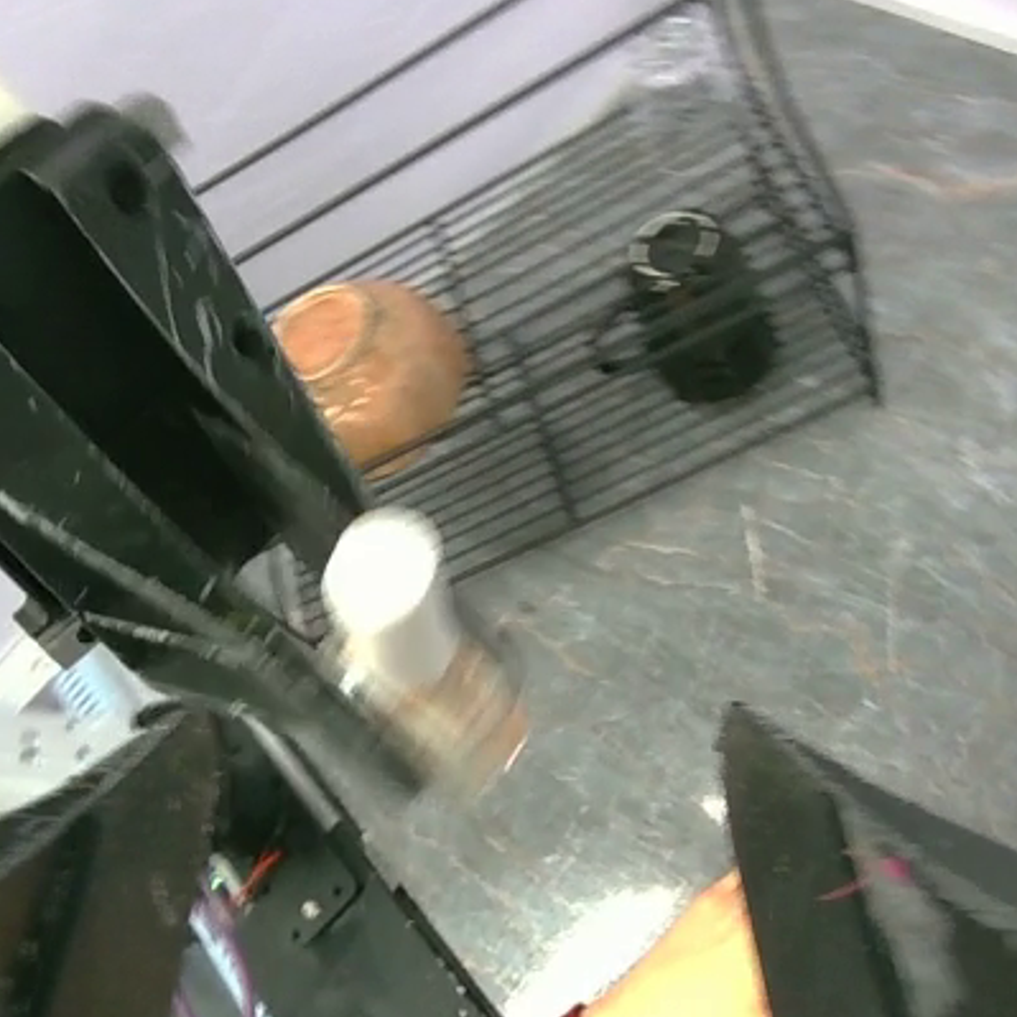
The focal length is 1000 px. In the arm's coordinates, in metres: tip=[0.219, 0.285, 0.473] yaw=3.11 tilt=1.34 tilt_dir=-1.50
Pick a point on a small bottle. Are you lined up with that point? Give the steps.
Small bottle: pixel (416, 666)
Going straight down, the gripper lands at: (827, 973)
Error right in the picture ~ -0.009 m
Error up in the picture ~ 0.013 m
Picture right, in the arm's axes = (cos(yaw), sin(yaw)) = (cos(3.11), sin(3.11)) = (-1.000, 0.032)
Picture up, in the arm's axes = (-sin(yaw), cos(yaw)) = (-0.032, -1.000)
Move = error right * picture right + error up * picture up = -0.009 * (-1.000, 0.032) + 0.013 * (-0.032, -1.000) = (0.009, -0.013) m
New position = tip + move = (0.219, 0.285) + (0.009, -0.013) = (0.228, 0.272) m
Distance to move = sqrt(0.009**2 + (-0.013)**2) = 0.016 m
Lined up (within 0.02 m)? 0.016 < 0.02, so yes
